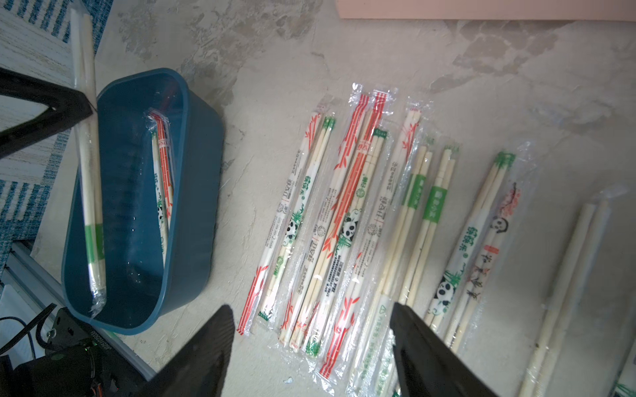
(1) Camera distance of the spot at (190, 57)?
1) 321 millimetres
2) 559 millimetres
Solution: 1
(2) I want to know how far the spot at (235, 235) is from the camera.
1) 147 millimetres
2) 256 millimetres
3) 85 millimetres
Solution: 2
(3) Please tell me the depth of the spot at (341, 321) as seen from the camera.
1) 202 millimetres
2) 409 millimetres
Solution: 1
